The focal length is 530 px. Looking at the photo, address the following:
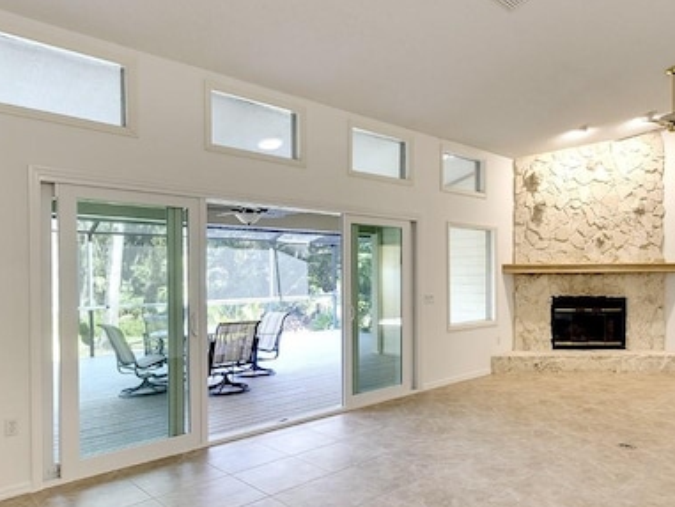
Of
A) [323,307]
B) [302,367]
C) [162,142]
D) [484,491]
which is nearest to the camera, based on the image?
[484,491]

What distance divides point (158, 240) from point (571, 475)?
342 centimetres

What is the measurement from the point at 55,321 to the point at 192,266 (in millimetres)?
1009

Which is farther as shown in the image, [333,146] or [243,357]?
[243,357]

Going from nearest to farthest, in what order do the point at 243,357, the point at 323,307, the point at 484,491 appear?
the point at 484,491, the point at 243,357, the point at 323,307

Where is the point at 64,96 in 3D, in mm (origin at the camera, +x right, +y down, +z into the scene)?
(-1780, -1023, 3816)

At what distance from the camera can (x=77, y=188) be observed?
3.80 meters

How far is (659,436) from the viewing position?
13.4 ft

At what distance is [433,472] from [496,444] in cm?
82

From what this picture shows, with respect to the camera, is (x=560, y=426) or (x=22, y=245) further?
(x=560, y=426)

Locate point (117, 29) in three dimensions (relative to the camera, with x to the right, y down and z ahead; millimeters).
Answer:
(-1422, -1462, 3792)

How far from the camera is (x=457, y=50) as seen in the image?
4.39 m

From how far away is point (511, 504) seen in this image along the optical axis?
3.00 metres

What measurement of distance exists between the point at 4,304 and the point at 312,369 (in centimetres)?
488

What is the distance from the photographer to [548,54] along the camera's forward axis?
180 inches

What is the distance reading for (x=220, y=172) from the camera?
4.49m

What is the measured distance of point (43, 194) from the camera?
3.70 meters

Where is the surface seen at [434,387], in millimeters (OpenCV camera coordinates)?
(1178, 1607, 6221)

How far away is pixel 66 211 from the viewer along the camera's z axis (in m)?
3.75

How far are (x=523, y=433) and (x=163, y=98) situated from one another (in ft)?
12.9

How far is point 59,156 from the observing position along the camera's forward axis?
3.72 meters

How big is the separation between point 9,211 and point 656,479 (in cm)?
447

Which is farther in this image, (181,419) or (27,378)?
(181,419)
